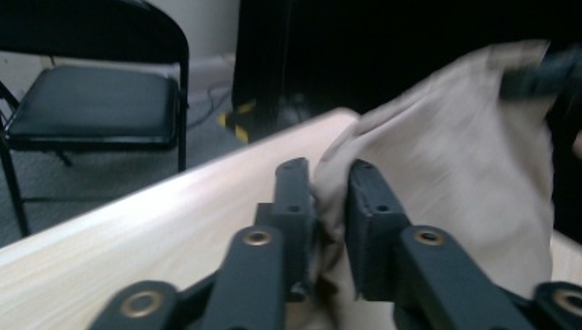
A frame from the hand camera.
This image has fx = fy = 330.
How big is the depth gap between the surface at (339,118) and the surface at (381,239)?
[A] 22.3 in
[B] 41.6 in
[A] 22.3 in
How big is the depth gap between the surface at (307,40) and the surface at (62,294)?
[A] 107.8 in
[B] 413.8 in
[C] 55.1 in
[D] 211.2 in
[C] 55.1 in
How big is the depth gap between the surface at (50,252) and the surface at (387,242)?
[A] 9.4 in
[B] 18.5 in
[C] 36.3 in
[A] 9.4 in
